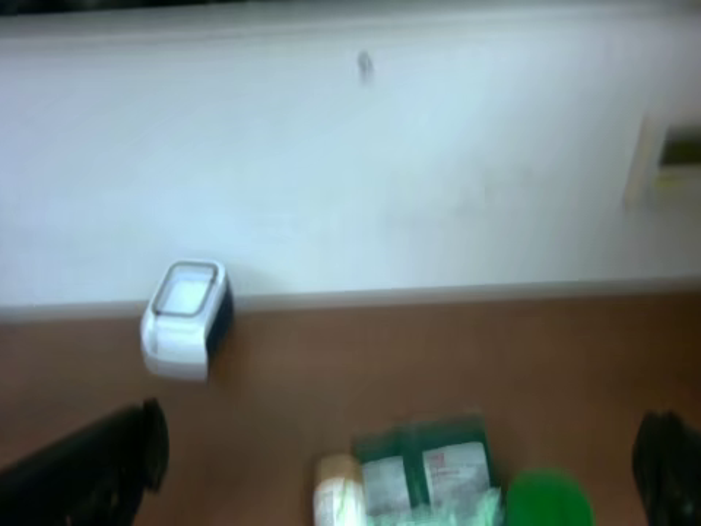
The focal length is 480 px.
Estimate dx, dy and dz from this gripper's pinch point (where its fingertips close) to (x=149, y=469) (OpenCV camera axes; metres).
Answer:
(-0.048, 0.007, 0.004)

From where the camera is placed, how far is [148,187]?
64.5 cm

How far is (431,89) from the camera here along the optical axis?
21.71 inches

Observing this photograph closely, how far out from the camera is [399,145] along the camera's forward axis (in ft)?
1.942

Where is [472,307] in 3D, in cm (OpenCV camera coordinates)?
(17.9, 6.5, 68.4)

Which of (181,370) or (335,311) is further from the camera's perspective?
(335,311)

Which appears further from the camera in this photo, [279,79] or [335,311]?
[335,311]

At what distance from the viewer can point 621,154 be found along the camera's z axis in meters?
0.582

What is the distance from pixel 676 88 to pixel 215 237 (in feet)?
2.041

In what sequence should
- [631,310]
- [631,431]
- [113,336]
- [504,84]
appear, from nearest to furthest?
[631,431], [504,84], [631,310], [113,336]

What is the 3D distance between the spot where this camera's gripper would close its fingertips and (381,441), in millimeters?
437

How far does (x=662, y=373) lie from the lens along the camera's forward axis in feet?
1.809

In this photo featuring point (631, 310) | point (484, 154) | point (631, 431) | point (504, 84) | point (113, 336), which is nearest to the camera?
point (631, 431)

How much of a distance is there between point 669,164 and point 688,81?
0.348ft

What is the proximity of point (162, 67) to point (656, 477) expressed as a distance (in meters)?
0.606

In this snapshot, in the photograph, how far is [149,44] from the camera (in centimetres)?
54.3

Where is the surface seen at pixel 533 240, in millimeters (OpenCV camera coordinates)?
(262, -32, 659)

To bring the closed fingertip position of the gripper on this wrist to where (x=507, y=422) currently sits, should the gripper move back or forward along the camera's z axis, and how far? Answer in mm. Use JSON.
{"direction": "forward", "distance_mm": 423}

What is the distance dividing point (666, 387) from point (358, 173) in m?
0.459

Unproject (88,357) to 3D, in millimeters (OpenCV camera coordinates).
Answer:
(-356, 129, 672)

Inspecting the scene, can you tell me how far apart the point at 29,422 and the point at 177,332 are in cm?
19.2

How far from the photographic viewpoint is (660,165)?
1.927ft

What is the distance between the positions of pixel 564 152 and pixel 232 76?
1.365ft

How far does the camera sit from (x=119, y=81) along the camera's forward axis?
1.862 ft

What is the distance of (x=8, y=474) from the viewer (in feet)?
0.229

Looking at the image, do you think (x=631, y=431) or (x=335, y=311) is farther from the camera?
(x=335, y=311)

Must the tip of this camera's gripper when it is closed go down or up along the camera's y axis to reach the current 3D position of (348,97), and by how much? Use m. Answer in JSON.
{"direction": "up", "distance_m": 0.231}
